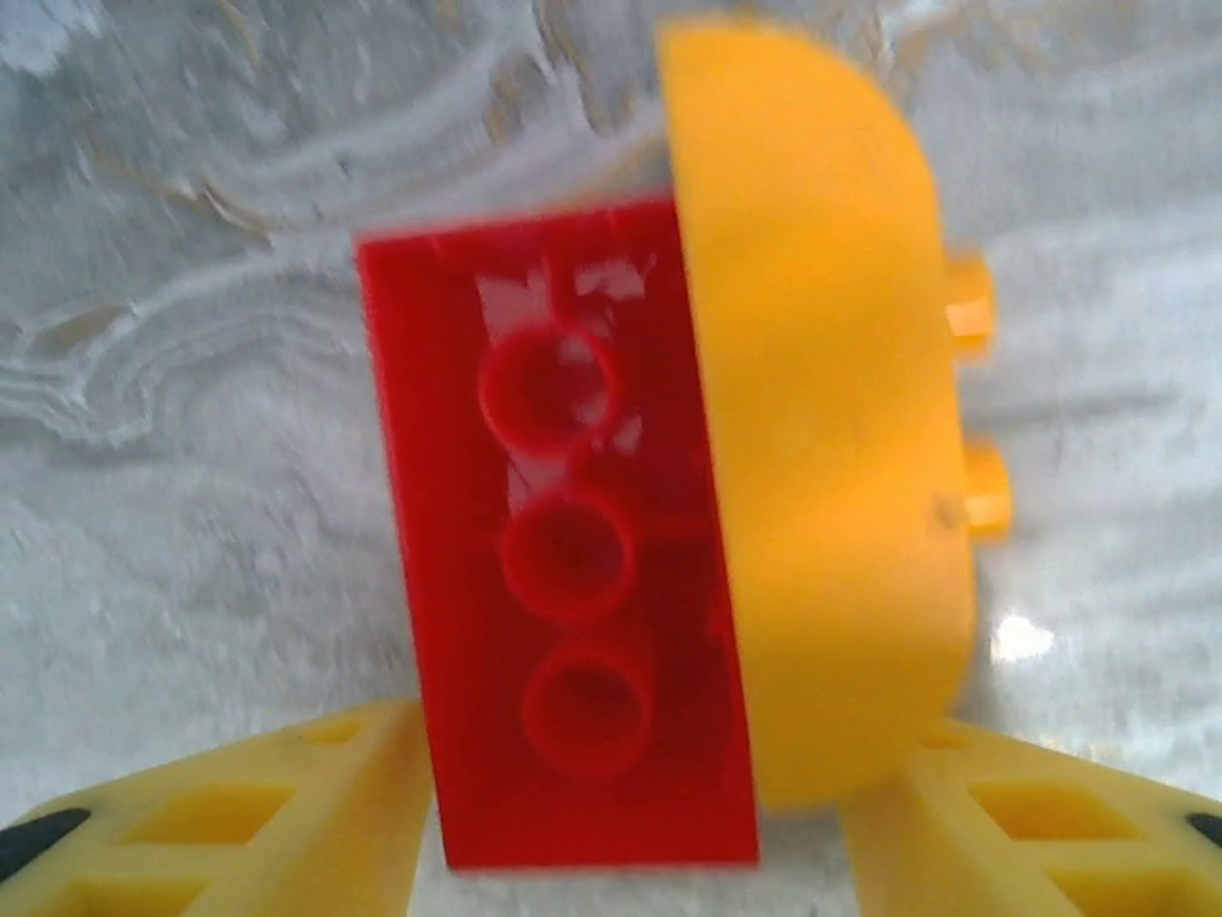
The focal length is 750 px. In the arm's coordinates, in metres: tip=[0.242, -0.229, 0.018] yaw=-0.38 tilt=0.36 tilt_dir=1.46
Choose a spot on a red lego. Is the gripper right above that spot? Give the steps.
Red lego: at (564, 612)
Where the gripper would land: (630, 741)
Error right in the image ≈ -0.005 m
Error up in the image ≈ 0.022 m
Image right, in the arm's axes = (cos(yaw), sin(yaw)) = (cos(-0.38), sin(-0.38)) = (0.929, -0.371)
Image up, in the arm's axes = (-sin(yaw), cos(yaw)) = (0.371, 0.929)
Move = error right × image right + error up × image up = -0.005 × (0.929, -0.371) + 0.022 × (0.371, 0.929) = (0.004, 0.022) m
Target = tip + move = (0.242, -0.229) + (0.004, 0.022) = (0.246, -0.207) m
Length of the move = √(0.004² + 0.022²) = 0.022 m
Lined up (within 0.02 m)? 0.022 ≥ 0.02, so no
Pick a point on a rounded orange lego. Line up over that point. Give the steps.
Rounded orange lego: at (821, 421)
Where the gripper would land: (630, 741)
Error right in the image ≈ 0.018 m
Error up in the image ≈ 0.042 m
Image right, in the arm's axes = (cos(yaw), sin(yaw)) = (cos(-0.38), sin(-0.38)) = (0.929, -0.371)
Image up, in the arm's axes = (-sin(yaw), cos(yaw)) = (0.371, 0.929)
Move = error right × image right + error up × image up = 0.018 × (0.929, -0.371) + 0.042 × (0.371, 0.929) = (0.032, 0.032) m
Target = tip + move = (0.242, -0.229) + (0.032, 0.032) = (0.274, -0.197) m
Length of the move = √(0.032² + 0.032²) = 0.045 m
Already lined up (within 0.02 m)? 0.045 ≥ 0.02, so no
